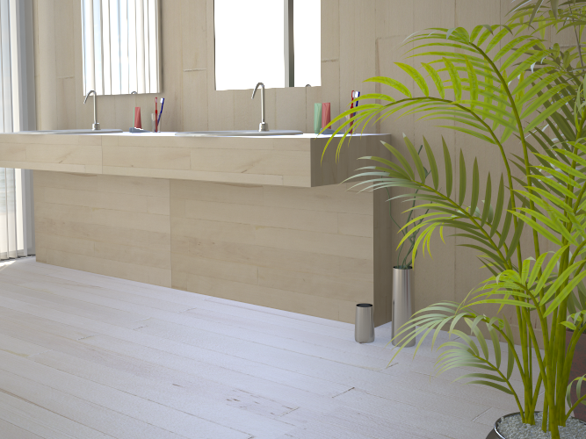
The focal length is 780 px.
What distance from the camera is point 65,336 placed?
3.09 m

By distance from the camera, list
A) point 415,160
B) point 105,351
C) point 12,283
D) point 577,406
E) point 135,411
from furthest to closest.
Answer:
point 12,283 > point 105,351 > point 135,411 > point 577,406 > point 415,160

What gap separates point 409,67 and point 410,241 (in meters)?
1.55

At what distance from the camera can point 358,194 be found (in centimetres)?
312

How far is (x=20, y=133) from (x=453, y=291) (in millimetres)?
2284

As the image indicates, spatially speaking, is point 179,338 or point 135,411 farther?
point 179,338

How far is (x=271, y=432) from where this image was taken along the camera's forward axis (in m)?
2.15

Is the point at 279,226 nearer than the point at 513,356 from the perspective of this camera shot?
No

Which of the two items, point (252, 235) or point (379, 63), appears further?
point (252, 235)

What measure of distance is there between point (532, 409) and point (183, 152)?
1926 millimetres

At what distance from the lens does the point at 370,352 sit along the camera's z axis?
2838 mm

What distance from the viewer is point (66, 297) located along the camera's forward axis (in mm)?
3761

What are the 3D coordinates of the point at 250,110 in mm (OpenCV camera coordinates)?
(-198, -514, 3630)

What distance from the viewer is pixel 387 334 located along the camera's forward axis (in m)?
3.07

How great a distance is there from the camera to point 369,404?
2.34 m

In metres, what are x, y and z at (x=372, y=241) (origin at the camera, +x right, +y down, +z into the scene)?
(0.32, 0.08, 3.11)

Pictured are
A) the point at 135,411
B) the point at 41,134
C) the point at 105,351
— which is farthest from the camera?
the point at 41,134

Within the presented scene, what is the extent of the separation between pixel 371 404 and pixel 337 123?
1.37 metres

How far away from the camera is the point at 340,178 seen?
9.52 ft

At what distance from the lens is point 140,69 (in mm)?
4069

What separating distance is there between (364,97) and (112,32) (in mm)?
3085

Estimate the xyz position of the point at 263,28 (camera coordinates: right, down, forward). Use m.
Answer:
(-0.14, -0.88, 3.53)

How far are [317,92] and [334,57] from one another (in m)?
0.17
